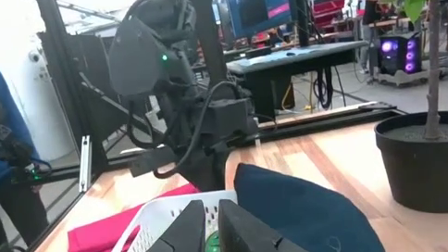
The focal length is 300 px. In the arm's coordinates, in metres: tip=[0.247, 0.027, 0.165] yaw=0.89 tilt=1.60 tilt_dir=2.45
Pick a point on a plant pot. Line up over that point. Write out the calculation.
Plant pot: pixel (431, 167)
Where the gripper would land: below the image
Gap right in the image ≈ 0.260 m
Gap up in the image ≈ 0.222 m
Image right, in the arm's axes = (cos(yaw), sin(yaw)) = (cos(0.89), sin(0.89)) = (0.629, 0.777)
Image up, in the arm's axes = (-sin(yaw), cos(yaw)) = (-0.777, 0.629)
Move = gap right * image right + gap up * image up = 0.260 * (0.629, 0.777) + 0.222 * (-0.777, 0.629) = (-0.009, 0.342) m
Goal = tip + move = (0.247, 0.027) + (-0.009, 0.342) = (0.238, 0.369) m
Length of the move = sqrt((-0.009)^2 + 0.342^2) = 0.342 m
Lined up to begin with (within 0.02 m)? 0.342 >= 0.02, so no
